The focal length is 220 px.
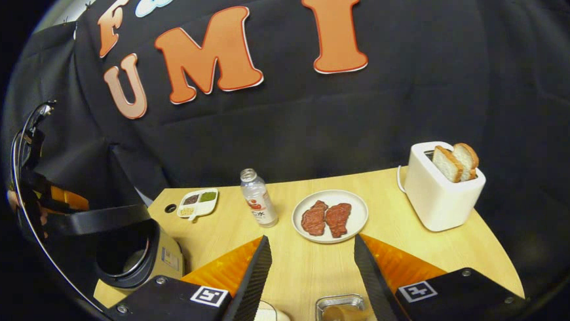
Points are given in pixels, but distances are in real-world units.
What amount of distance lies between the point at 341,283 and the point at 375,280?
13.15 inches

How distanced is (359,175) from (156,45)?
2.877 feet

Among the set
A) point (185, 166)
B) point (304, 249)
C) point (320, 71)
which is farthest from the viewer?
point (185, 166)

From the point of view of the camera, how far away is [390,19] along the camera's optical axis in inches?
16.54

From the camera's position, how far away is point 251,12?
1.501 ft

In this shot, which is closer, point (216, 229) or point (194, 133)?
point (216, 229)

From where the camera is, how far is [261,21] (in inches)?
18.68

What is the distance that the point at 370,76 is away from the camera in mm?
539

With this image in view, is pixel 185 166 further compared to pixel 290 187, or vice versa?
pixel 185 166

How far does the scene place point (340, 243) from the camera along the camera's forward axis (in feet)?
1.457

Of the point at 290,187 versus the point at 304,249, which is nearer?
the point at 304,249

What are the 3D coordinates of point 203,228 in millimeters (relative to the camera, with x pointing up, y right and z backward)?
(-241, -258, -594)

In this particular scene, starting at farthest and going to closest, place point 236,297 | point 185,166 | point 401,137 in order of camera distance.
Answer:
point 185,166
point 401,137
point 236,297

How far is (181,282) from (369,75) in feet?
2.132

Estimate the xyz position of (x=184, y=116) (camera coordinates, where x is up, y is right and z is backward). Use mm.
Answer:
(169, -362, -674)

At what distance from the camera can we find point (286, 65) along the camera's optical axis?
55.1 cm

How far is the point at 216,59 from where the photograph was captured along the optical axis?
551 mm

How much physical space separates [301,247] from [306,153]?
366 millimetres

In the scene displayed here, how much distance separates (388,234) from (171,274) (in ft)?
1.621

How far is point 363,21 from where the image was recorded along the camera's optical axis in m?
0.440

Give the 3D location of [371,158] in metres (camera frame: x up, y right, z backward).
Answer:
(0.003, 0.303, -0.699)

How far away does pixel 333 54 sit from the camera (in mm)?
515

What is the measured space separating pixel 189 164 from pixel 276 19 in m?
0.675
